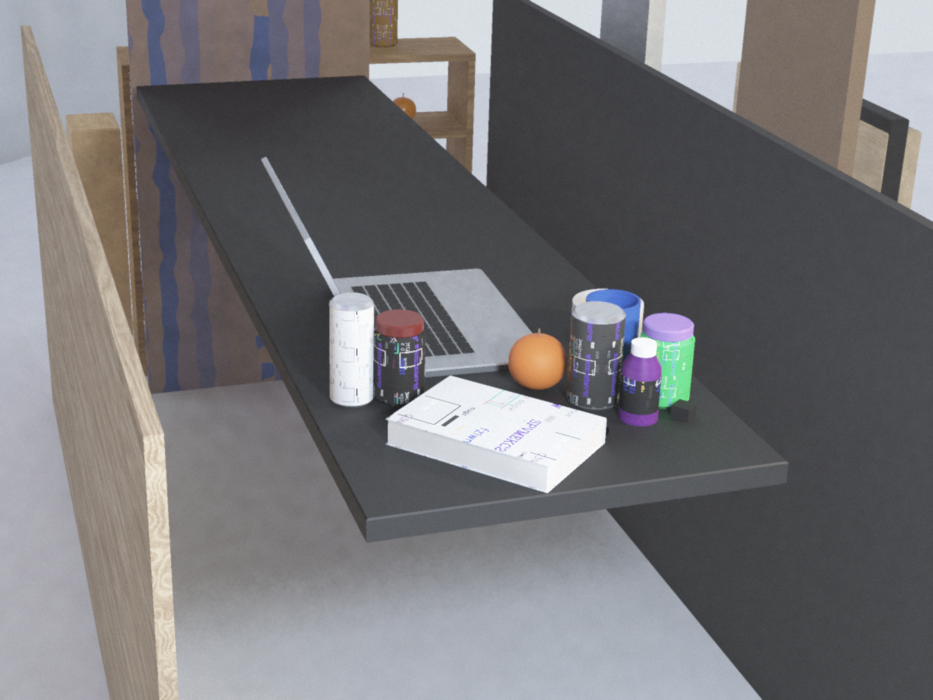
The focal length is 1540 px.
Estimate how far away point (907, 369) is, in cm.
207.6
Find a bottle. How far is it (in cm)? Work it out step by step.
Location: (641, 384)
Edges: (637, 425), (644, 337)
Size in the image = √((644 - 637)² + (425 - 337)²) = 88 px
Actual size ≈ 10.8 cm
Depth = focal length × actual size / size in the image = 1540 × 10.8 / 88 = 189.0 cm
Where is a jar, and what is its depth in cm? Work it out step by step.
Location: (672, 354)
Edges: (665, 313), (673, 402)
Size in the image = √((673 - 665)² + (402 - 313)²) = 89 px
Actual size ≈ 11.0 cm
Depth = focal length × actual size / size in the image = 1540 × 11.0 / 89 = 190.3 cm
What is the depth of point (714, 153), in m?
2.546
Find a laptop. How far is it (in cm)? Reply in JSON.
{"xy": [446, 305], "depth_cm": 217.2}
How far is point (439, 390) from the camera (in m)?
1.861
